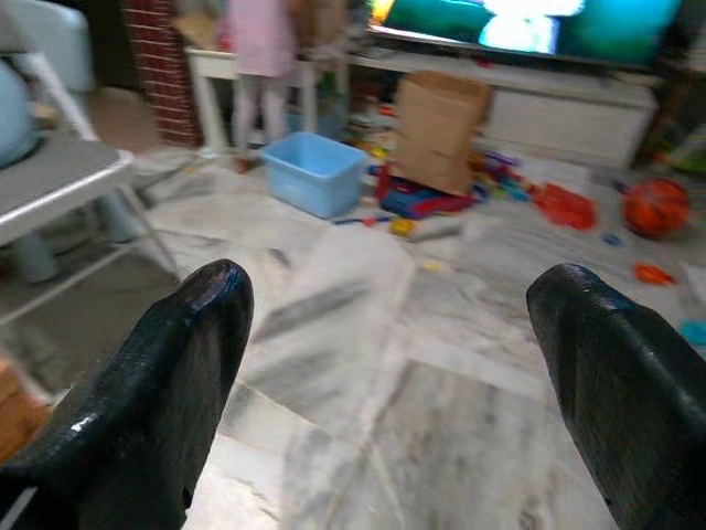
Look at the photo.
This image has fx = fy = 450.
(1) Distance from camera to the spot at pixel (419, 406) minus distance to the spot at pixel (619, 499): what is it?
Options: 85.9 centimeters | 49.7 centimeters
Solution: 85.9 centimeters
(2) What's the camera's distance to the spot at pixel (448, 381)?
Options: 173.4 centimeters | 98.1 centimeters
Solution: 98.1 centimeters
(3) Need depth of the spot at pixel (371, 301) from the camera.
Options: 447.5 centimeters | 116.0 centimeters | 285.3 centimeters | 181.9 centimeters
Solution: 116.0 centimeters
